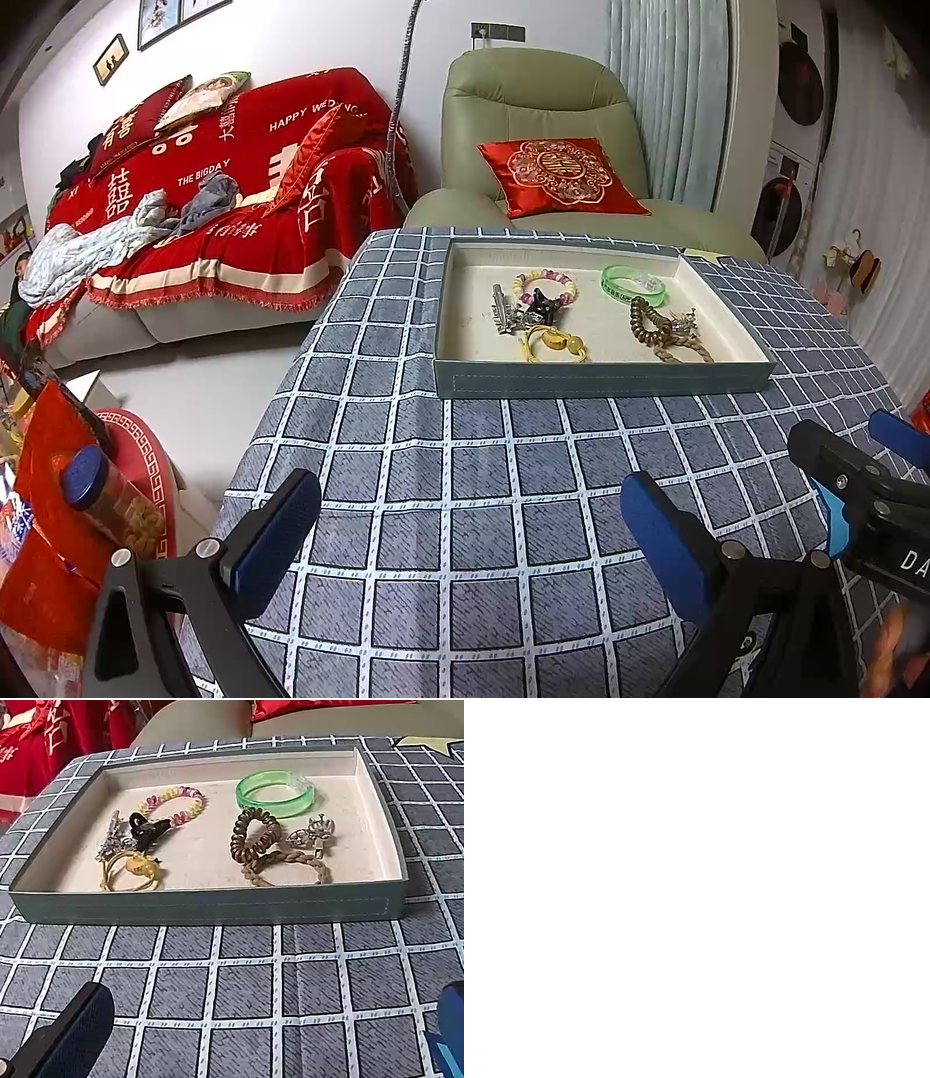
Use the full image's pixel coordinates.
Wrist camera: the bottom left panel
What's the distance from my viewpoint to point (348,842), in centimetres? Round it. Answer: Depth: 30cm.
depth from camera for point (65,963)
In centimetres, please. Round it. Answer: I'd estimate 25cm.
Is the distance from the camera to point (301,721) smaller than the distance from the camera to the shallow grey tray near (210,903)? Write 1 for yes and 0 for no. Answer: 0
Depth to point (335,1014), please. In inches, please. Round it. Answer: It's 8in away.
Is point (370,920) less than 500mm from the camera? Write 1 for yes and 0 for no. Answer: 1
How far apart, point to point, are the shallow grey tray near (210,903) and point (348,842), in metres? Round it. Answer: roughly 0.13m
